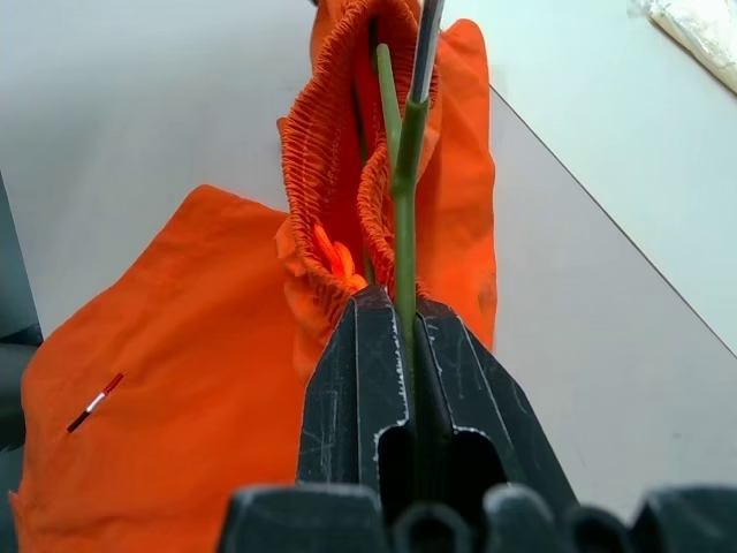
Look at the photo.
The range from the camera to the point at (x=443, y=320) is 0.076 meters.
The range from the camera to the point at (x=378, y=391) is 0.062 meters.
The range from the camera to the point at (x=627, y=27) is 0.478 meters.
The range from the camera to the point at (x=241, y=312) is 0.271 meters.
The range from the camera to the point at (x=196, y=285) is 0.277 meters.
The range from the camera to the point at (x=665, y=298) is 0.310 meters.
